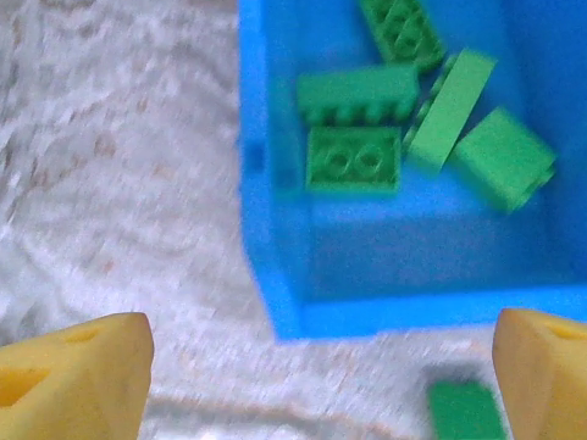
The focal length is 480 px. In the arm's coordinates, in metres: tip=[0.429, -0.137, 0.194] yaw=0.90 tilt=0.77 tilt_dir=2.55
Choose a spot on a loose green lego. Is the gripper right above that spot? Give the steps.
Loose green lego: pixel (466, 413)
Going straight down, the gripper lands at: (343, 327)
Error right in the image ≈ 0.055 m
Error up in the image ≈ -0.038 m
Image right, in the arm's axes = (cos(yaw), sin(yaw)) = (cos(0.90), sin(0.90)) = (0.622, 0.783)
Image up, in the arm's axes = (-sin(yaw), cos(yaw)) = (-0.783, 0.622)
Move = error right × image right + error up × image up = 0.055 × (0.622, 0.783) + (-0.038) × (-0.783, 0.622) = (0.064, 0.019) m
Target = tip + move = (0.429, -0.137) + (0.064, 0.019) = (0.493, -0.118) m
Length of the move = √(0.064² + 0.019²) = 0.067 m
Lined up (within 0.02 m)? 0.067 ≥ 0.02, so no
